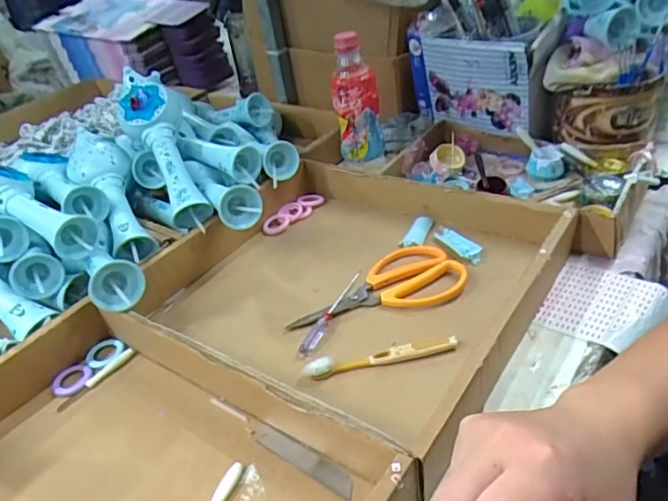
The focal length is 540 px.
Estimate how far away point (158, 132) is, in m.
0.655
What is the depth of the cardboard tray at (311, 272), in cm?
57.1
